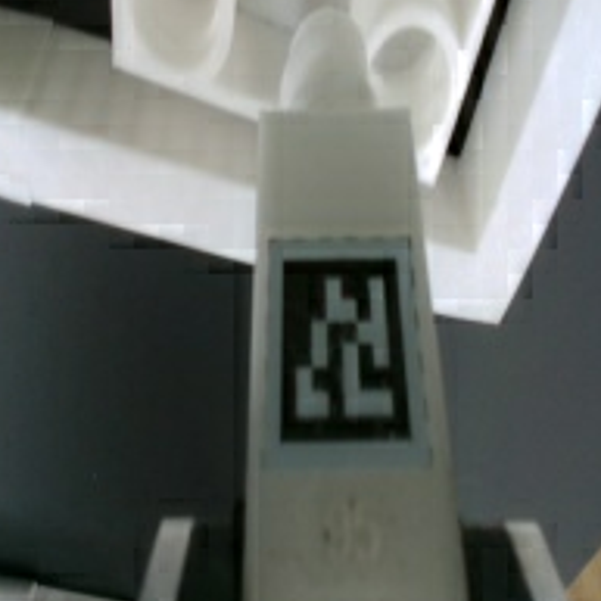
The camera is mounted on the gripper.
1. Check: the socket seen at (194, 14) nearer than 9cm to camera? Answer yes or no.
no
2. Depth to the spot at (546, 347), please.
24.0cm
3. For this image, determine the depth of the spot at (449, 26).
13.8cm
